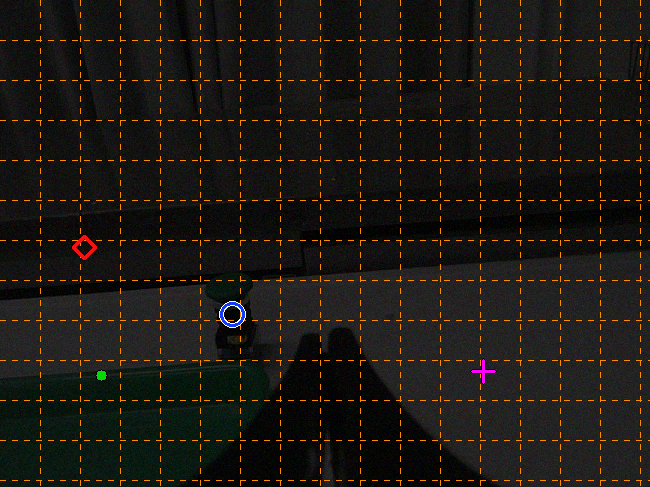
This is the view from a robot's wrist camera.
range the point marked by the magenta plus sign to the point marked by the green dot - 29.7 centimeters
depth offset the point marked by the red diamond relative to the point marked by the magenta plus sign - 14.5 centimeters
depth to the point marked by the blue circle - 39.5 centimeters
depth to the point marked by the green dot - 38.8 centimeters
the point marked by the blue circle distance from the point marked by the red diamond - 23.9 centimeters
